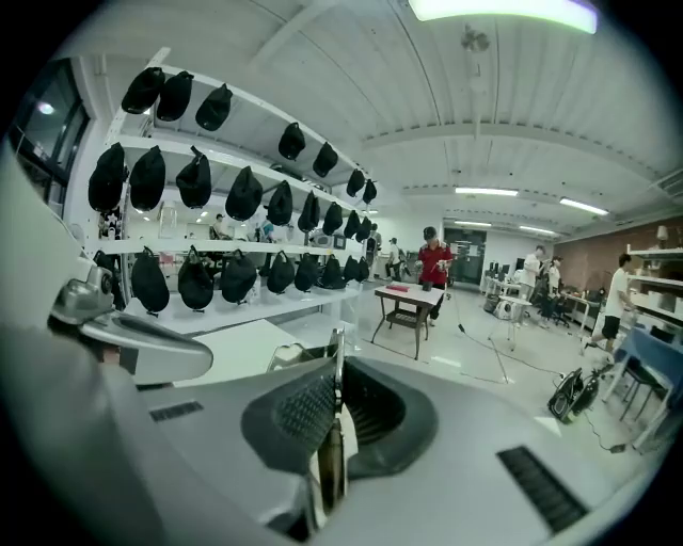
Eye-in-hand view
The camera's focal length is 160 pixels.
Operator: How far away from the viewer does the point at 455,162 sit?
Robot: 2.25 m
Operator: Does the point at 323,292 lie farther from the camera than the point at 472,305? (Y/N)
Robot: N
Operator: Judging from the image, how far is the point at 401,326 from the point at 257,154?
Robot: 2.71 m
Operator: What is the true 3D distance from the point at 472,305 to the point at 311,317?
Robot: 4.09 m
